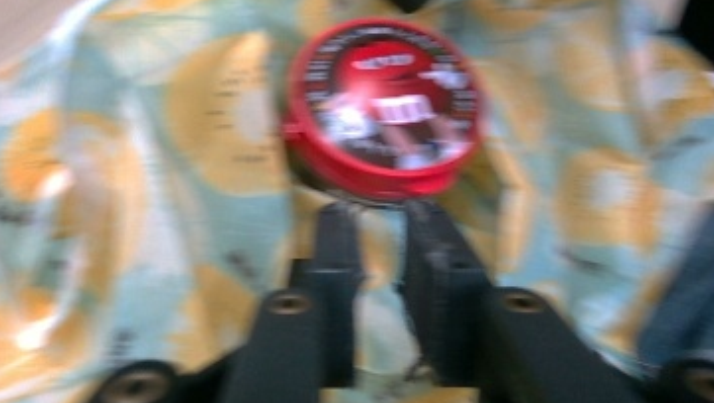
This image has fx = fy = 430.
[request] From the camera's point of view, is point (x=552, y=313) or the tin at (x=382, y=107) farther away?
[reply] The tin at (x=382, y=107)
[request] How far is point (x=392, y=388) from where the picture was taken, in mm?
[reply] 132 mm
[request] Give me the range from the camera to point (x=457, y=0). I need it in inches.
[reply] 7.2 in
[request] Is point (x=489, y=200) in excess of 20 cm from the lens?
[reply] No
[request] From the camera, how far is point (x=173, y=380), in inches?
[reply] 2.4 in
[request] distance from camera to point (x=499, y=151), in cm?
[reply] 16.8 cm
